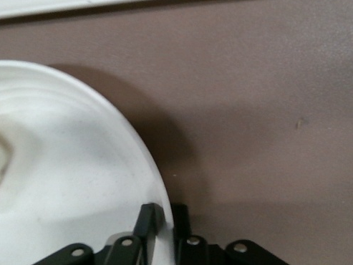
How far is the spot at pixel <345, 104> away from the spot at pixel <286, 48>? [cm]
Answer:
~4.0 centimetres
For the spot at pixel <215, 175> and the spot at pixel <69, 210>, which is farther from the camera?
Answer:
the spot at pixel <69, 210>
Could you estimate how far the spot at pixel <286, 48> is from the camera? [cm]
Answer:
~13.4 centimetres
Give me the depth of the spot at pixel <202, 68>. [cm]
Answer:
~14.5 centimetres
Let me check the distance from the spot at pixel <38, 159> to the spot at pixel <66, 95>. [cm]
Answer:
~4.6 centimetres
